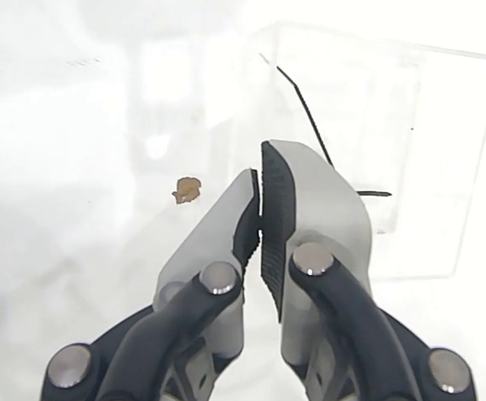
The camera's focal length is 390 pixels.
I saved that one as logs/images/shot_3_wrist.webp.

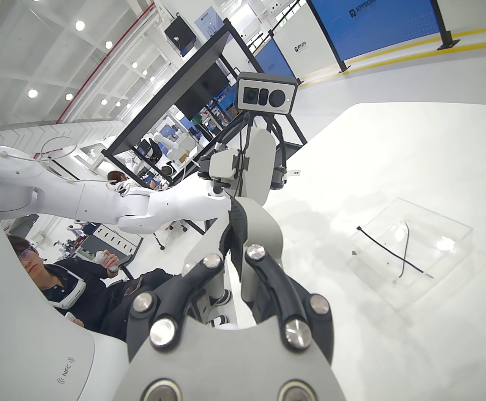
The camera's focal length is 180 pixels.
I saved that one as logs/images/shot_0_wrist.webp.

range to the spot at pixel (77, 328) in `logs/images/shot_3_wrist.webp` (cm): 20.5
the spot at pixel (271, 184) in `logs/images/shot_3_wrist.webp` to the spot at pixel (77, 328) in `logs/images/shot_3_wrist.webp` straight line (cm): 14.5
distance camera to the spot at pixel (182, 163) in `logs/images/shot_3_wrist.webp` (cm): 18.7
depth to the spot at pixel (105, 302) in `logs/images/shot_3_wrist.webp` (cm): 20.3
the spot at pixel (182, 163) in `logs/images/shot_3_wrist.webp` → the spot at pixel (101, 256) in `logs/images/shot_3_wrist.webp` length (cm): 5.8
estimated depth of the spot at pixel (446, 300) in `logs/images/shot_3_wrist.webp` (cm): 23.5
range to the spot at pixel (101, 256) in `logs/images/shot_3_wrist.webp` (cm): 19.6
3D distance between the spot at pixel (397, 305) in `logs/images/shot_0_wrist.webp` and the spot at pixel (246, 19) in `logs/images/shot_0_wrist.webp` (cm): 474.6
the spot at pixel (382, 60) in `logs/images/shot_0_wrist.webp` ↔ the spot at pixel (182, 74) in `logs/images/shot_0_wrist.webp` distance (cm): 221.3
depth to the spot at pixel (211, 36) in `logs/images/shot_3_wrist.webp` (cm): 17.0
